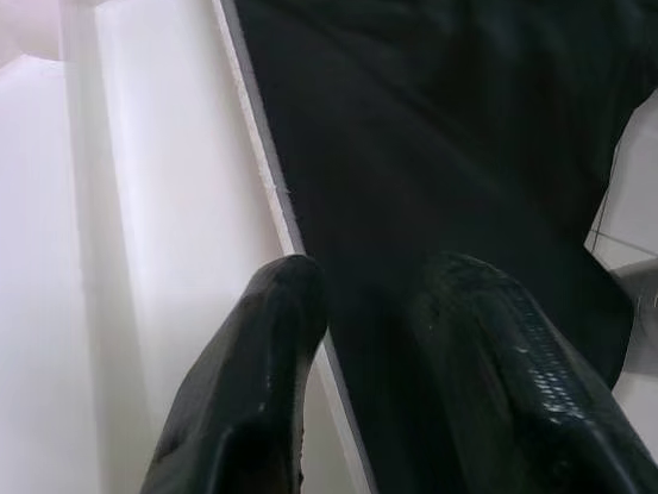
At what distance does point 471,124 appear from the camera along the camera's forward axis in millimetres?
206

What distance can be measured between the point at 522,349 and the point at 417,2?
0.228m

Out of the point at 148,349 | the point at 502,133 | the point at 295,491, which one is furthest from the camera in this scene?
the point at 502,133

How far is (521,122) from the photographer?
0.210 meters

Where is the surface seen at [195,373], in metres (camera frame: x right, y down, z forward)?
(-0.018, 0.018, 0.066)

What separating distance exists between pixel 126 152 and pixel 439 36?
0.158 m

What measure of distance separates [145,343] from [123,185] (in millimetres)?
61

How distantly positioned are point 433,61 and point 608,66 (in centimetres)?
8.5

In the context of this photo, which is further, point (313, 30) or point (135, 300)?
point (313, 30)

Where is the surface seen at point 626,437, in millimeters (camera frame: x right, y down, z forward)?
(35, 23, 56)

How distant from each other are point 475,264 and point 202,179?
103mm

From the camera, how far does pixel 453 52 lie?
230mm

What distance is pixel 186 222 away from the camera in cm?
15.3

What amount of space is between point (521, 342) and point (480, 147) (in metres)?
0.151

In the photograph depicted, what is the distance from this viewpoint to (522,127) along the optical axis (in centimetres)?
20.8

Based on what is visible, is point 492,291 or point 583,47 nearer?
point 492,291

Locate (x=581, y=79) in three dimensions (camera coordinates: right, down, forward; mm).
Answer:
(119, -79, 224)

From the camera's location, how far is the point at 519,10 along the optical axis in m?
0.243

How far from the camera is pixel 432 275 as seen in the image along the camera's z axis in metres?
0.090

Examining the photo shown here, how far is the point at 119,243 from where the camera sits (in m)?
0.152

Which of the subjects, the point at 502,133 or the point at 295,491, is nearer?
the point at 295,491

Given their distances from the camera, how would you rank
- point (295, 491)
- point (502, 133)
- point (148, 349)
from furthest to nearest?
point (502, 133) → point (148, 349) → point (295, 491)

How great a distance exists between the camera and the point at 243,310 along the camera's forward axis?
0.243 ft
